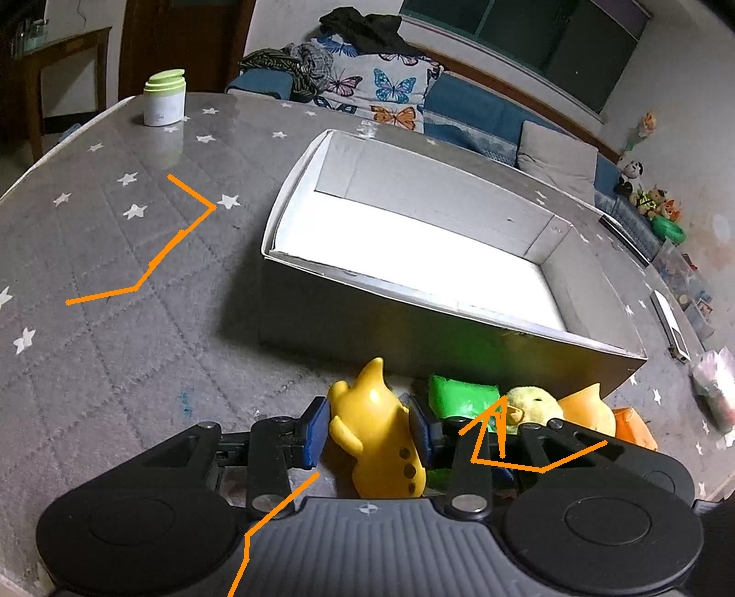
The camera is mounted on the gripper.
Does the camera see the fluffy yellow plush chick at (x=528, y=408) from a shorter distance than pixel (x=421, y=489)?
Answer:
No.
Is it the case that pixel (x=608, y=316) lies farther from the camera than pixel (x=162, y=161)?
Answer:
No.
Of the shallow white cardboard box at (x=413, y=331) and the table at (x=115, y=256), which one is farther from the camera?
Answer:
table
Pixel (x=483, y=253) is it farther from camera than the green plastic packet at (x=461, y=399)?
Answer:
Yes.
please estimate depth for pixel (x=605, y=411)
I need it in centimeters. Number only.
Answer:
18.2
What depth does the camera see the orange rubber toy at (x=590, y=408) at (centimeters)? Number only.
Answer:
18.3
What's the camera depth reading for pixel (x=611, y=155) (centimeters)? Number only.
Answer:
206.2
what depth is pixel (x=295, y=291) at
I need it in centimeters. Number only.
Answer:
16.1
